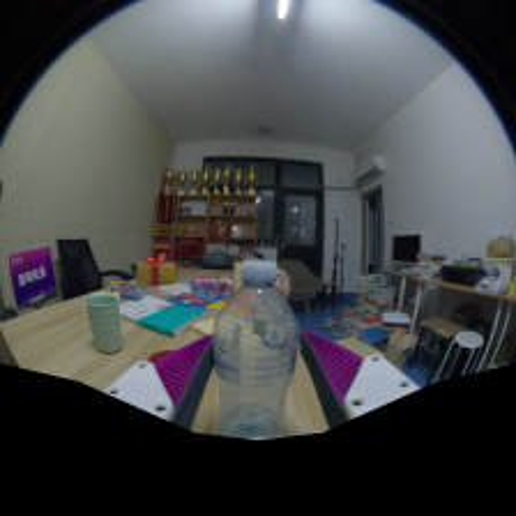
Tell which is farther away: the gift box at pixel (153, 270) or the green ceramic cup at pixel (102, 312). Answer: The gift box
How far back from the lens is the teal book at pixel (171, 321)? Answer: 48.1 cm
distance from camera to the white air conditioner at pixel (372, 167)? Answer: 270.4 cm
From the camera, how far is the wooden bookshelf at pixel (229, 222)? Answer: 330.6 cm
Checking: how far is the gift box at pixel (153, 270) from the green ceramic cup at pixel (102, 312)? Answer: 63.3 cm
